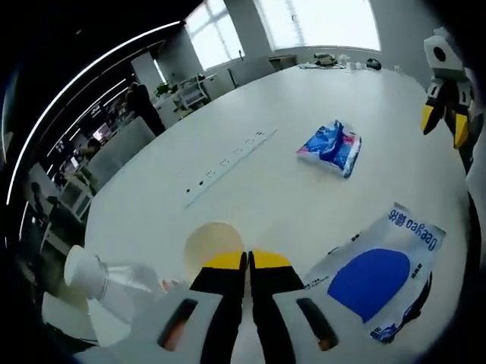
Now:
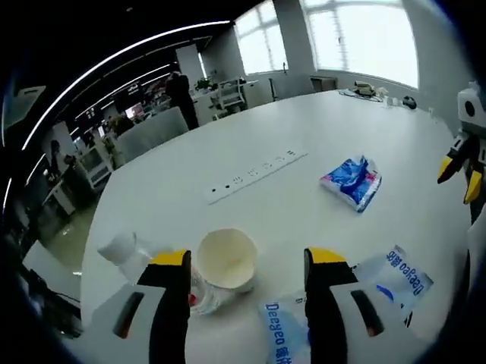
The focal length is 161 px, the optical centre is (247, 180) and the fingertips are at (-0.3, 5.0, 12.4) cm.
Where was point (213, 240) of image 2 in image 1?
[195, 240]
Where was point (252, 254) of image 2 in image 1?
[237, 244]
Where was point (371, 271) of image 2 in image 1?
[376, 236]
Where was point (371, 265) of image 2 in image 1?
[374, 230]
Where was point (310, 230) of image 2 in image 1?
[297, 208]
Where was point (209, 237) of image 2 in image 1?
[191, 238]
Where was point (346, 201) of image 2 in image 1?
[330, 169]
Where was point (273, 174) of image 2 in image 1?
[246, 158]
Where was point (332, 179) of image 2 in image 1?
[309, 149]
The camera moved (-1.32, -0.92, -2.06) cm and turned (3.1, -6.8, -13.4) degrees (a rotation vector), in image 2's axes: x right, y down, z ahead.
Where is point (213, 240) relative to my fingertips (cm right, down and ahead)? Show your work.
Match in image 1: (195, 240)
Lens distortion: too large to triangulate
Estimated depth ≈ 17.1 cm
Right of the camera ≈ -3.9 cm
Down from the camera ≈ 6.8 cm
From the fingertips = (right, down, depth) − fingertips = (-3.9, 6.8, 17.1) − (-0.3, 5.0, 12.4) = (-3.6, 1.8, 4.7) cm
Between the fingers? no
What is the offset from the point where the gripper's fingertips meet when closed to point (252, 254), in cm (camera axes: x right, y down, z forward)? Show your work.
Match in image 1: (237, 244)
Lens distortion: too large to triangulate
Estimated depth ≈ 15.3 cm
Right of the camera ≈ 0.5 cm
Down from the camera ≈ 7.6 cm
From the fingertips = (right, down, depth) − fingertips = (0.5, 7.6, 15.3) − (-0.3, 5.0, 12.4) = (0.8, 2.6, 2.9) cm
Between the fingers? no
